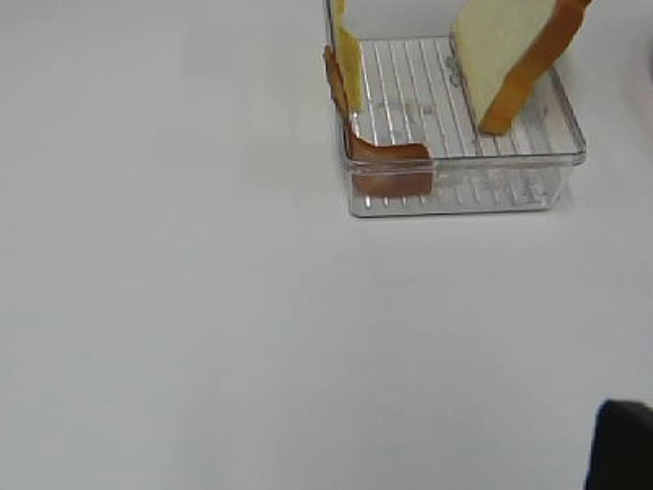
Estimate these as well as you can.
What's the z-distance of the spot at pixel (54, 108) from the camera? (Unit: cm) About 53.9 cm
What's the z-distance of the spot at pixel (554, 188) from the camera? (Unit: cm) About 48.1 cm
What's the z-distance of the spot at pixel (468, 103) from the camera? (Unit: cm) About 55.2 cm
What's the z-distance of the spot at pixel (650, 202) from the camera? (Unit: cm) About 49.9 cm
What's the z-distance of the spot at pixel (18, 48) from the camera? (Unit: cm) About 58.1 cm
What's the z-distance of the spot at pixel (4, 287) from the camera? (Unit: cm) About 43.9 cm
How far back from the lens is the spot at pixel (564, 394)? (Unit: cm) About 40.9 cm
